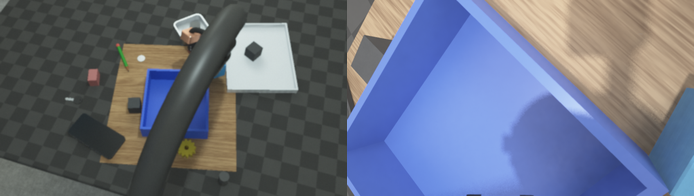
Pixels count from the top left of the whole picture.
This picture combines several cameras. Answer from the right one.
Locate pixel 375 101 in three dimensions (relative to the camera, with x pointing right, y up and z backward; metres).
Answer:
(-0.119, -0.003, -0.173)

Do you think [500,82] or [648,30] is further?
[500,82]

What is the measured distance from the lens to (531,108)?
165mm

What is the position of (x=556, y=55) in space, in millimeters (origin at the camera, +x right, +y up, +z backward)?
(27, 32, -157)

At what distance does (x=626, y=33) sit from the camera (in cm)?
13.9

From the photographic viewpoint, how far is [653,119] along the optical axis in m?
0.138

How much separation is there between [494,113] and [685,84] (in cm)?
13.4

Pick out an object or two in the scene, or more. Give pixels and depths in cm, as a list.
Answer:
- tray (482, 117): 18.1 cm

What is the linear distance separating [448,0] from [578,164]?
0.152 m

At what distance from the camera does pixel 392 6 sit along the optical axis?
21.2 centimetres

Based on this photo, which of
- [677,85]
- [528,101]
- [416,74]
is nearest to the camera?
[677,85]

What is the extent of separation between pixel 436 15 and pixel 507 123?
97mm

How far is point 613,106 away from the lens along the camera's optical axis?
0.479 ft

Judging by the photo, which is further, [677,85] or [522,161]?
[522,161]

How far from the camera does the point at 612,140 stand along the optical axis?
102mm

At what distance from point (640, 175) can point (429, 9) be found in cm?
16.0

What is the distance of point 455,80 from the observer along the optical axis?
7.41 inches

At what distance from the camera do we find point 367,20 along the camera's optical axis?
0.743 ft
